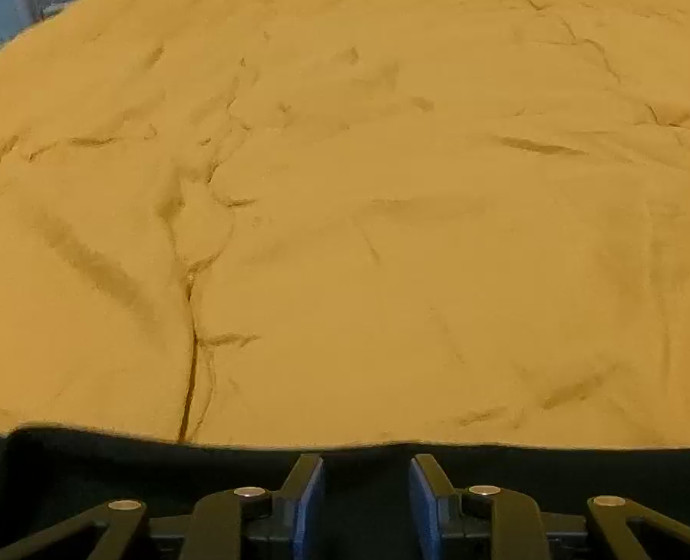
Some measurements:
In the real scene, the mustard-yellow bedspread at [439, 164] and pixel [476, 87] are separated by 14 centimetres, point to point.
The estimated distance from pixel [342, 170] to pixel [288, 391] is 18 centimetres.
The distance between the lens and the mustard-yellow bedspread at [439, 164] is 38 centimetres.
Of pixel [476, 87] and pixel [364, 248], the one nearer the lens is pixel [364, 248].
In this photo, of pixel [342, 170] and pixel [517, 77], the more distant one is pixel [517, 77].
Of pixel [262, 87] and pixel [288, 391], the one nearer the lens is pixel [288, 391].
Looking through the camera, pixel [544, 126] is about 41 centimetres away.
